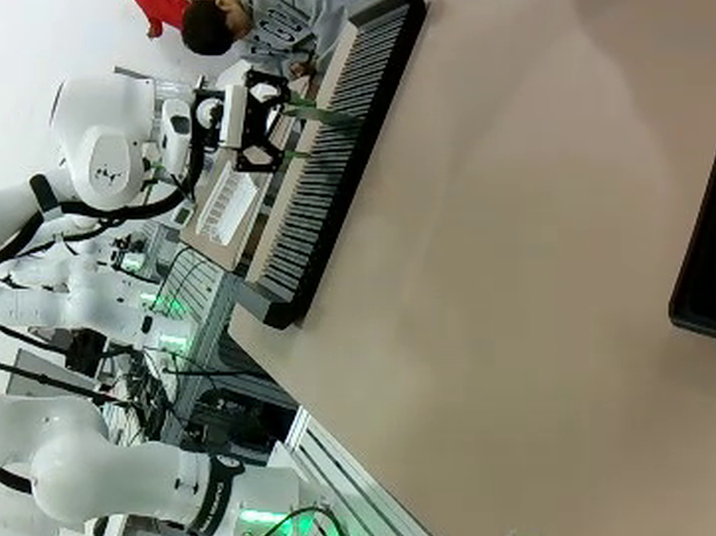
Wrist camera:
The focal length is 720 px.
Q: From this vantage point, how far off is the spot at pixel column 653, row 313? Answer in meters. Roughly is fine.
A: About 0.39 meters
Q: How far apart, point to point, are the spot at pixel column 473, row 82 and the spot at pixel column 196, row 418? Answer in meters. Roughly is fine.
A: About 1.86 meters
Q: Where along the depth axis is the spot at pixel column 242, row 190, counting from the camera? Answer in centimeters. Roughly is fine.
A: About 212 centimeters
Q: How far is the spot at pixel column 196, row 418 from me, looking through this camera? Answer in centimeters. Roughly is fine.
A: About 230 centimeters
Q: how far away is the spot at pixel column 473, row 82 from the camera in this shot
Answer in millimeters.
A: About 701 millimeters
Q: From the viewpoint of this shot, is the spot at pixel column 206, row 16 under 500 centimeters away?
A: Yes
